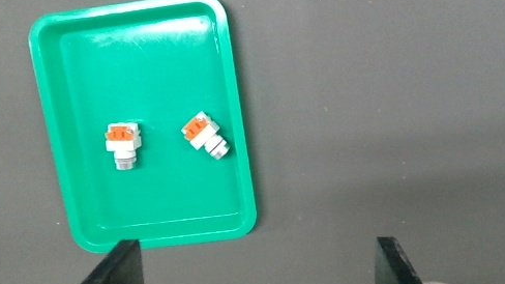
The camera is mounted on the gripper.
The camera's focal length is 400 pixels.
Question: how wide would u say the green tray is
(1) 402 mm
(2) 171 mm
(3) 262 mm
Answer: (3)

